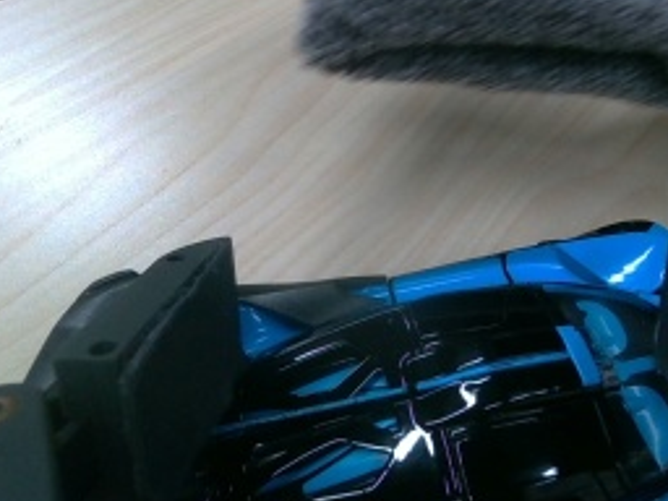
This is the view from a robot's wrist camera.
(1) What's the range from the camera to pixel x=22, y=131? Answer in centimeters.
Solution: 18.5
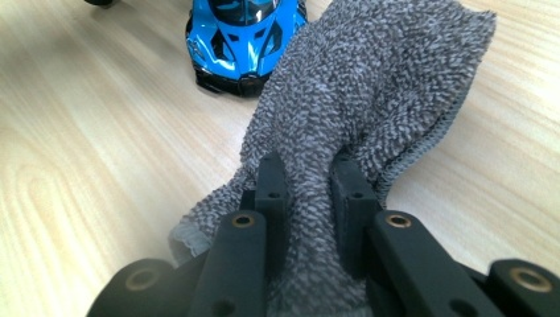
(2) What's the range from the camera to pixel x=180, y=42? Answer in centimeters.
Solution: 18.9
